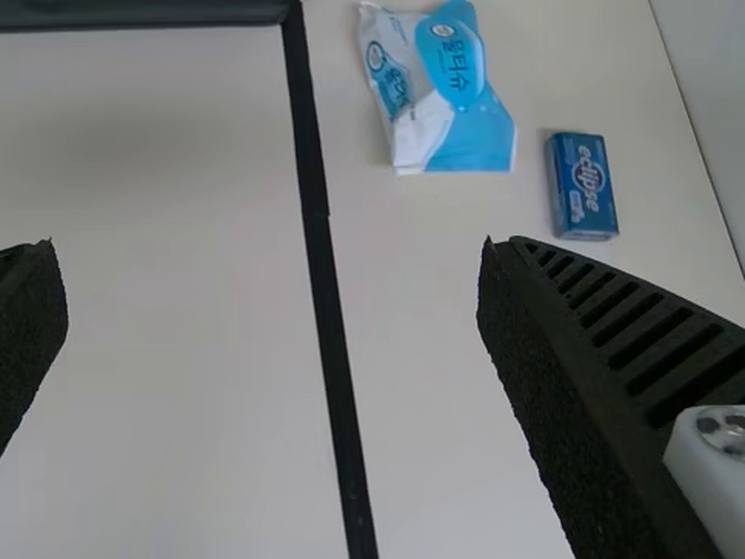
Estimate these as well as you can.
Query: The blue box — real length? Tell me briefly.
Result: Roughly 0.080 metres at its longest.
Query: Jaw opening for the blue box? Tell me briefly.
Result: About 0.042 metres.
Query: Tell me the distance from the viewpoint to the blue box. Answer in a sentence.
Result: That's 0.430 metres.
